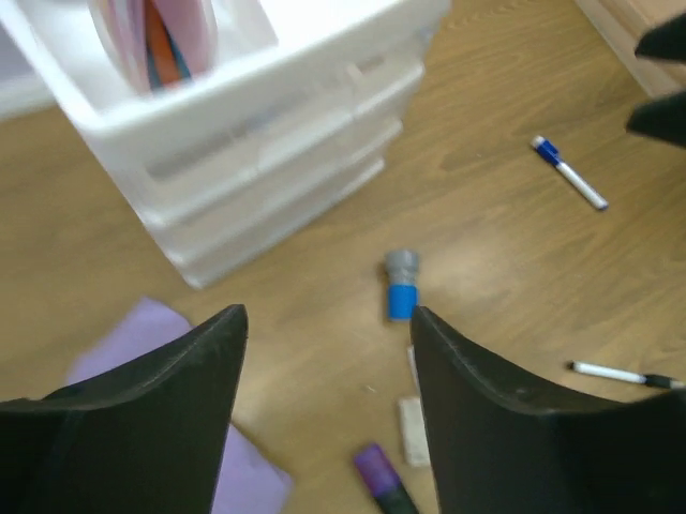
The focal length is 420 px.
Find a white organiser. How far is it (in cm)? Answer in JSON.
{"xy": [225, 161], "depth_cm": 25.0}
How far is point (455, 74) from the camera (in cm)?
51.2
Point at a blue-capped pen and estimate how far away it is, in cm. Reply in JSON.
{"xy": [541, 145], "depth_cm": 47.9}
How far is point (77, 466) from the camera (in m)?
0.057
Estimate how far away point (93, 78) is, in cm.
19.8
